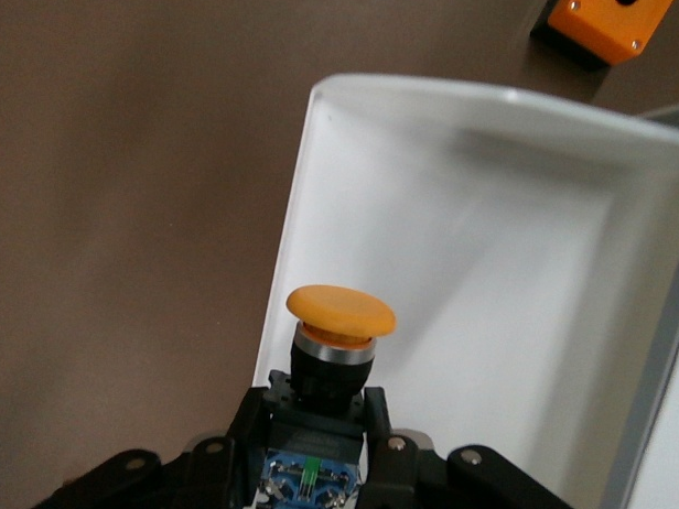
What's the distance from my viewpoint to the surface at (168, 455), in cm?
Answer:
46.1 cm
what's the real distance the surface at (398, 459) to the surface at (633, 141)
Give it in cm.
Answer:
16.8 cm
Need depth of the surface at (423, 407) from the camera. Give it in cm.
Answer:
22.7 cm
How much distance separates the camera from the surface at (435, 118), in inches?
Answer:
8.0 in
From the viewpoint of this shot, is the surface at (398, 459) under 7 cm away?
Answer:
No
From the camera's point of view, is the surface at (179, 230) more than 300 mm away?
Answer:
Yes
